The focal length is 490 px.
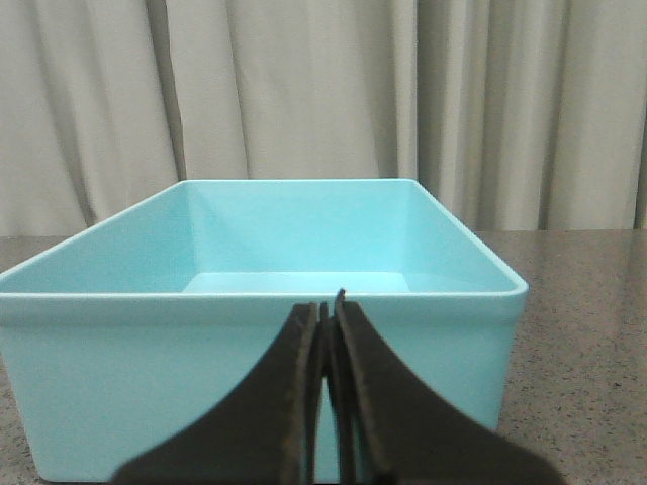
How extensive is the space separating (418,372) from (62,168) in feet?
2.03

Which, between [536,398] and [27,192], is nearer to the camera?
[536,398]

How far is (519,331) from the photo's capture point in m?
0.39

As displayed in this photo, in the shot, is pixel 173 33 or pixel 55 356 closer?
pixel 55 356

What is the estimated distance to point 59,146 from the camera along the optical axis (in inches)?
26.19

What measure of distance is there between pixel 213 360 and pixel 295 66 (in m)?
0.51

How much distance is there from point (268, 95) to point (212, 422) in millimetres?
641

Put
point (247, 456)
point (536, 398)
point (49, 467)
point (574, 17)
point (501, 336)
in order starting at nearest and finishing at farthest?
point (247, 456) → point (501, 336) → point (49, 467) → point (536, 398) → point (574, 17)

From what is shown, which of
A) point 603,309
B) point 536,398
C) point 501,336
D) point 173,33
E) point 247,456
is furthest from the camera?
point 173,33

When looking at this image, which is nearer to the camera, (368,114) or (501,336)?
(501,336)

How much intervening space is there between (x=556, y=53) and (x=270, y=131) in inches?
15.64

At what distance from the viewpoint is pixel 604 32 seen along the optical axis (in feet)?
2.14

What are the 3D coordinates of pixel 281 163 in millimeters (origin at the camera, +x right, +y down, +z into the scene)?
(-60, -79, 688)

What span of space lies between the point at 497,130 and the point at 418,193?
31.5cm

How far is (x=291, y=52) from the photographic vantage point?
64.6 centimetres

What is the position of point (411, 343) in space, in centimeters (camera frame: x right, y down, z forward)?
(3.7, 5.2, 21.0)

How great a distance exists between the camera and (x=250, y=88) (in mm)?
668

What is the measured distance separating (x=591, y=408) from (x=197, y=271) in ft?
1.24

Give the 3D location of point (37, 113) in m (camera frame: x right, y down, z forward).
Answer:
(-0.373, -0.139, 0.651)

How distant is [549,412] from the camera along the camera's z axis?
0.960ft

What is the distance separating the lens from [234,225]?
517mm

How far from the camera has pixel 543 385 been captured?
1.048ft

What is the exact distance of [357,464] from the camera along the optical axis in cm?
7.2
